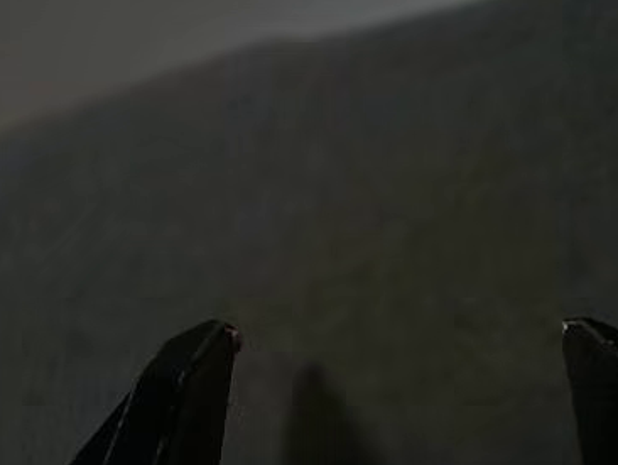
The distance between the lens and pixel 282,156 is 7 inches.
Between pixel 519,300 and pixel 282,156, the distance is 3 inches.
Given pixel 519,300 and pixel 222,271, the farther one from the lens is pixel 222,271.
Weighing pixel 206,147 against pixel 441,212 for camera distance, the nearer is pixel 441,212.
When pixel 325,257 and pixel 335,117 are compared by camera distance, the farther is pixel 335,117.
